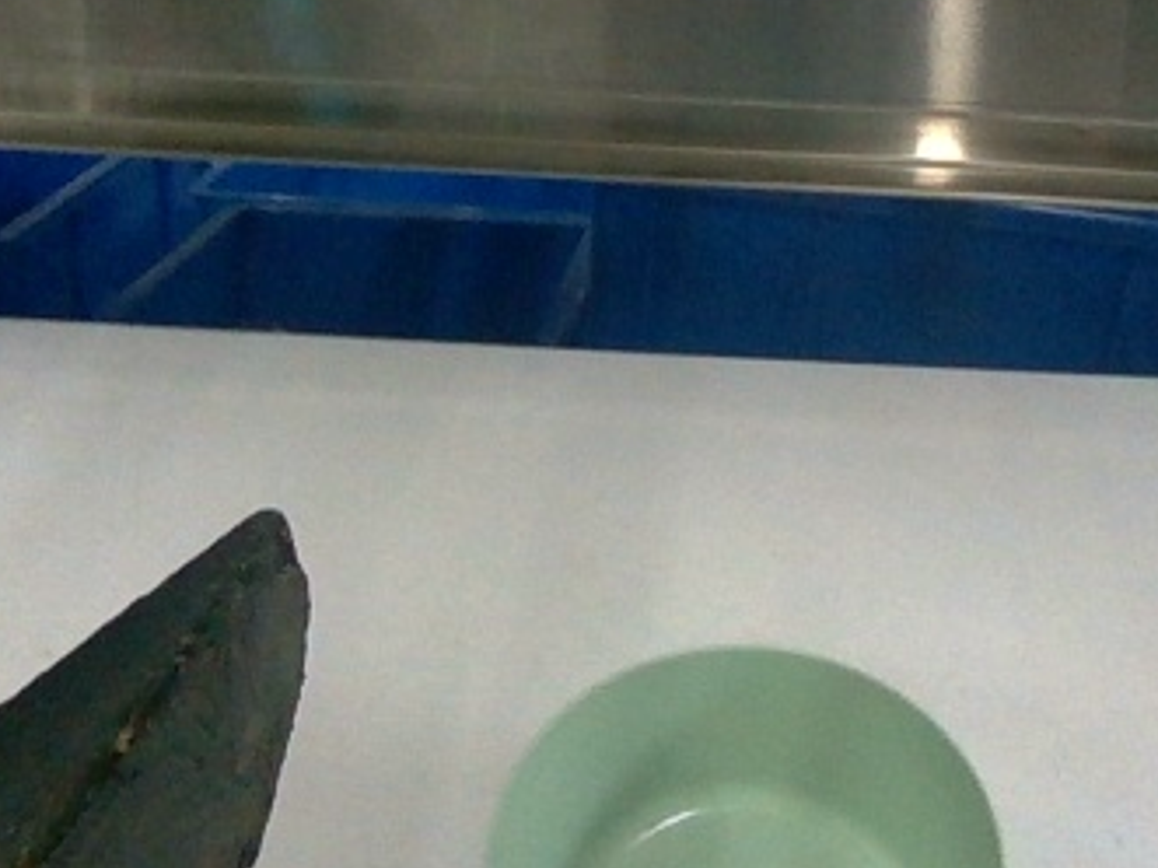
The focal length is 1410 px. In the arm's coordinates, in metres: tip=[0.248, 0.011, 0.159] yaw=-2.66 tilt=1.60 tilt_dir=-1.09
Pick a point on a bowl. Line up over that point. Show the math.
Bowl: pixel (743, 855)
Where the gripper would land: below the picture
Offset right in the picture ~ -0.011 m
Offset up in the picture ~ 0.173 m
Picture right, in the arm's axes = (cos(yaw), sin(yaw)) = (cos(-2.66), sin(-2.66)) = (-0.886, -0.463)
Picture up, in the arm's axes = (-sin(yaw), cos(yaw)) = (0.463, -0.886)
Move = offset right * picture right + offset up * picture up = -0.011 * (-0.886, -0.463) + 0.173 * (0.463, -0.886) = (0.090, -0.148) m
Goal = tip + move = (0.248, 0.011) + (0.090, -0.148) = (0.338, -0.137) m
Length of the move = sqrt(0.090**2 + (-0.148)**2) = 0.173 m
Already lined up (within 0.02 m)? 0.173 >= 0.02, so no
